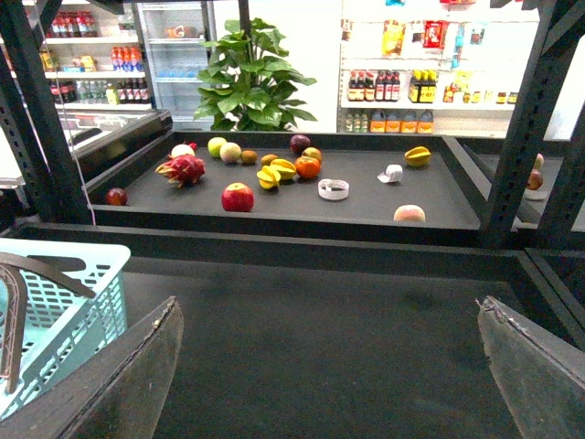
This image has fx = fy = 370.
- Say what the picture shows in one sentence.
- Assorted fruits and a roll of white tape are scattered on a black display stand, with a light-colored basket at the left and shelves of bottles and packages in the background.
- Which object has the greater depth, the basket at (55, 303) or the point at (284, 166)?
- the point at (284, 166)
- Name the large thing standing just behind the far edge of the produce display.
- A leafy green plant.
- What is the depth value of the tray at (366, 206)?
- around 42.1 inches
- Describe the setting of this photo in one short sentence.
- It looks like a grocery store with a dark produce display and stocked shelves behind it.
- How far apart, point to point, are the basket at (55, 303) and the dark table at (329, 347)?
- around 18.5 inches
